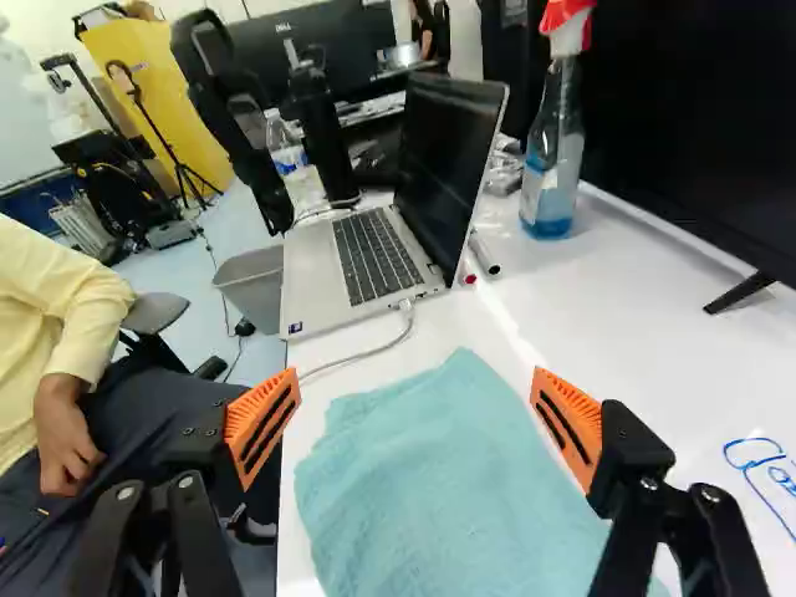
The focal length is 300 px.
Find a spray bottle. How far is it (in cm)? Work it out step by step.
Pixel: (554, 154)
Endpoints: (536, 115), (581, 121)
Size in pixels = √((581 - 536)² + (121 - 115)²) = 45 px
Real size ≈ 5.5 cm
Distance = focal length · real size / size in pixels = 300 · 5.5 / 45 = 36.7 cm
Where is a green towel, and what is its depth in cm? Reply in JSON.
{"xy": [432, 494], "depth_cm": 20.3}
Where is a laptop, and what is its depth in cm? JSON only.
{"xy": [352, 266], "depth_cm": 45.7}
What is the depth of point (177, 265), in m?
2.34
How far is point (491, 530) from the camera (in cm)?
18.3
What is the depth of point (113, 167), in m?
2.37
